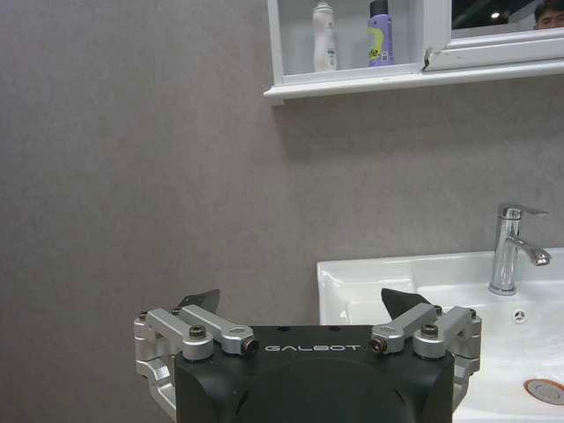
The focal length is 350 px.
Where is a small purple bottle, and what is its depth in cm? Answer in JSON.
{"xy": [381, 21], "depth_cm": 64.3}
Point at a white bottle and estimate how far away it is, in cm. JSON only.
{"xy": [323, 22], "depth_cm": 65.5}
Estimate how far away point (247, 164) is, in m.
0.794
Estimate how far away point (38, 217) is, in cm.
86.0
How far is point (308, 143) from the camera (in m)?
0.774
